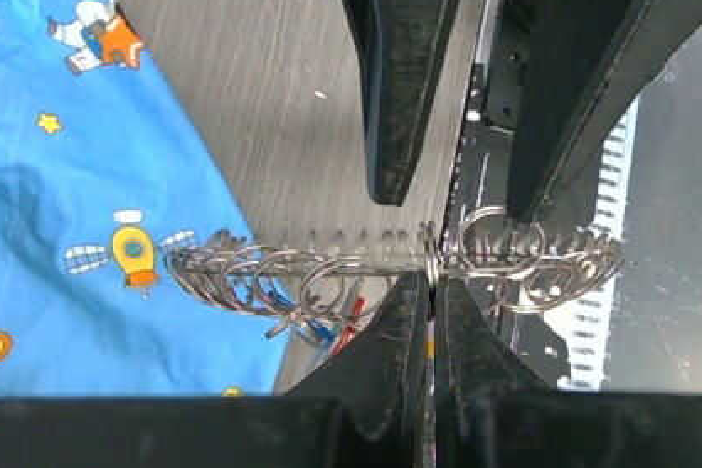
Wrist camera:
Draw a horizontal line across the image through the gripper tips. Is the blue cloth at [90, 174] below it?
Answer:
no
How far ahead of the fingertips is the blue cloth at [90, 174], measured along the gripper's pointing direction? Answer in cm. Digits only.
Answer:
16.5
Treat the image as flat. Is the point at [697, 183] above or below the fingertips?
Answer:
above
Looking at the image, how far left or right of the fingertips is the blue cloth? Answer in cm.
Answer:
19.1 left
